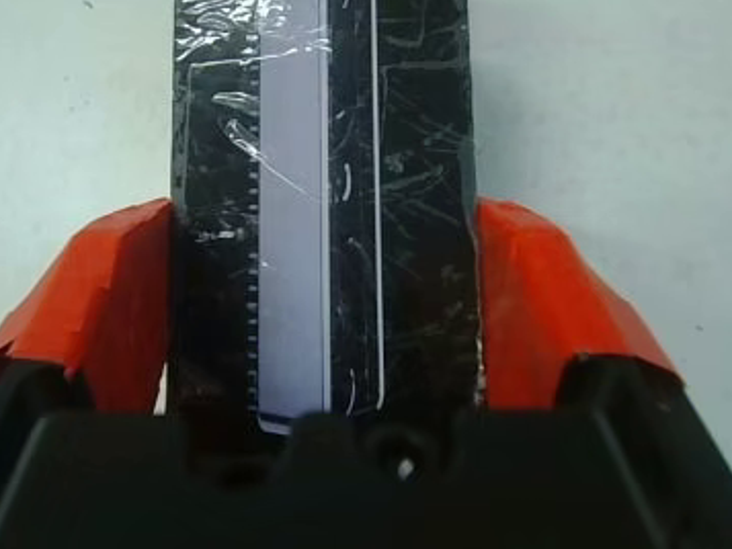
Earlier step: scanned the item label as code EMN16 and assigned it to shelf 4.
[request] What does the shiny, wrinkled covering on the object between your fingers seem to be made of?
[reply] Clear plastic film
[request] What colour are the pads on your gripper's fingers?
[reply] Red-orange
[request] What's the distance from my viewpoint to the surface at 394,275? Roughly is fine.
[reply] 4 inches
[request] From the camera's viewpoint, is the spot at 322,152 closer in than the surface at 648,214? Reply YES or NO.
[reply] YES
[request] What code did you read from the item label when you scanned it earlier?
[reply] The label code was EMN16.
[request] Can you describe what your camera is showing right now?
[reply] A gripper with two red-orange fingers is around a dark, box-like object with a pale stripe down it, above a whitish surface.
